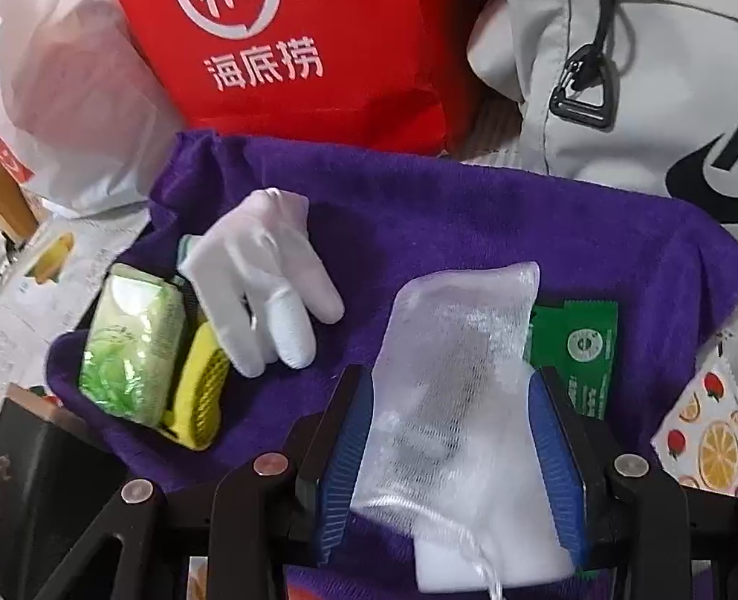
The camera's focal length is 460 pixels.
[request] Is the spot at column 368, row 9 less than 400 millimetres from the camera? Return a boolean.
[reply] true
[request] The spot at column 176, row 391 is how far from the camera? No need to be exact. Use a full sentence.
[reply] The camera sees the spot at column 176, row 391 at a depth of 223 millimetres.
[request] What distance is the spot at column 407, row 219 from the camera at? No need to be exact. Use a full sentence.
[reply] Measured from the camera, the spot at column 407, row 219 is 262 millimetres away.
